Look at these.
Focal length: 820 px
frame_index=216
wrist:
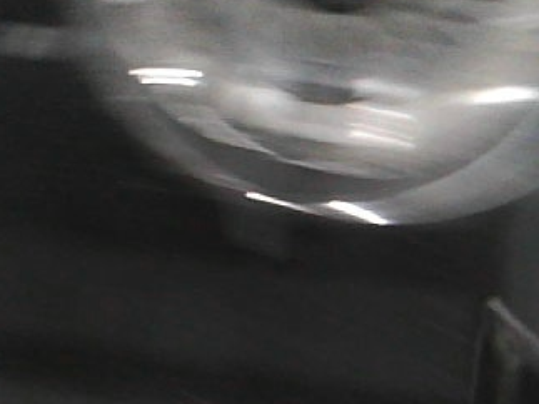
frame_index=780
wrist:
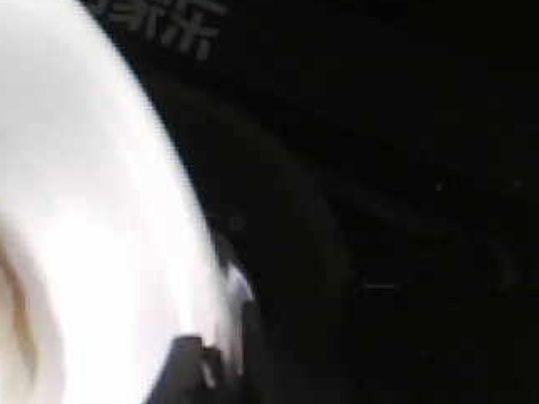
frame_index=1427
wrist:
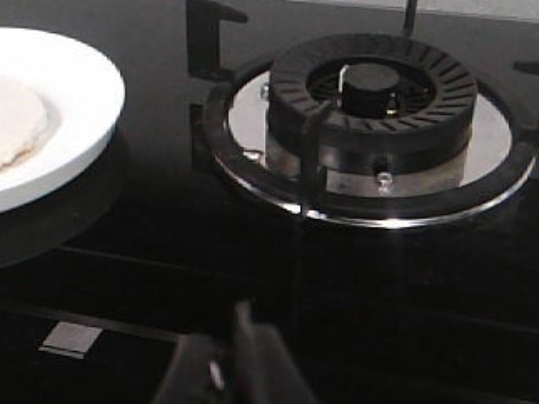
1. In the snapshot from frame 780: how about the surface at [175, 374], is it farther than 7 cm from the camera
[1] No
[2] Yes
2
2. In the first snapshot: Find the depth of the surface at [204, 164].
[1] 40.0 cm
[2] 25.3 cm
2
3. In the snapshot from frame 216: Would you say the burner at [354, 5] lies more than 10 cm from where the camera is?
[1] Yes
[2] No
1
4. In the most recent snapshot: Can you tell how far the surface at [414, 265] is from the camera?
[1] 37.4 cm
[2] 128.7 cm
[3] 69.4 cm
1
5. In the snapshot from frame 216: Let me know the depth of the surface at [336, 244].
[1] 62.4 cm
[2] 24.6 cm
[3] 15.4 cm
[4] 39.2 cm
2
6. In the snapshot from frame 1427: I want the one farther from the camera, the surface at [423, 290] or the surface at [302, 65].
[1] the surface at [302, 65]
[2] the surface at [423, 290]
1
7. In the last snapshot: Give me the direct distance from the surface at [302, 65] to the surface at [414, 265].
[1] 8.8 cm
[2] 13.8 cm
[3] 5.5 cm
2
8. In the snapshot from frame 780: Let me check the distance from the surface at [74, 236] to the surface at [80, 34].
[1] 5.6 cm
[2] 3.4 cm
2
